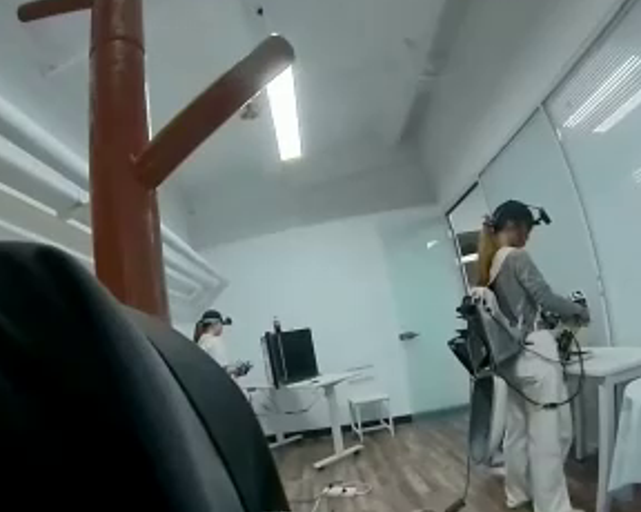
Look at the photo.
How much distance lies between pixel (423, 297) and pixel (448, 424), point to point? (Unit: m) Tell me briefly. 1.46 m
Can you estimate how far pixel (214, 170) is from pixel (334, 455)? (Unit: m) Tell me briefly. About 3.42 m, straight-line.
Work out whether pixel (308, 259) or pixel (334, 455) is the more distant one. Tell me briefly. Farther: pixel (308, 259)
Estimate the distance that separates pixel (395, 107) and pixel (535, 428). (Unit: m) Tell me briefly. Approximately 3.48 m.
